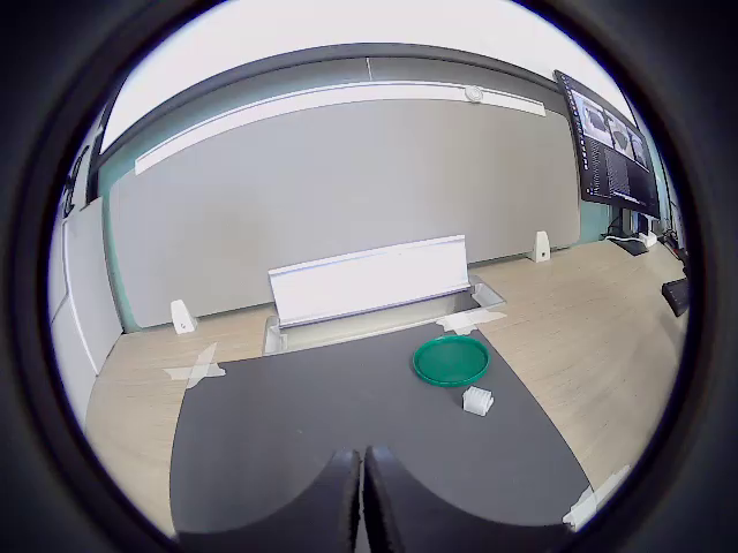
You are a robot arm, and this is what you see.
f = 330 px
Does the gap between the lens and the point at (x=407, y=230) exceed 30cm? Yes or no?
Answer: Yes.
Estimate how far from the lens the point at (x=193, y=226) is. Tell me briefly.
Answer: 42.6cm, roughly.
I want to know how far the point at (x=231, y=217) is from the camera. Tell me briefly.
Answer: Depth: 43.7cm.
nearer the camera? the point at (x=565, y=151) or the point at (x=564, y=459)
Tell me briefly.
Answer: Should be the point at (x=564, y=459).
How far from the camera would you say the point at (x=438, y=490) is? Tell me briefly.
Answer: Approximately 19.7cm.
What distance is the point at (x=166, y=228) from the camera at? Tell me briefly.
Answer: 41.3cm, roughly.
How far apart are the point at (x=565, y=151) and the point at (x=564, y=459) in real space, point to point? Answer in a sentence.
Answer: I get 60.0cm.
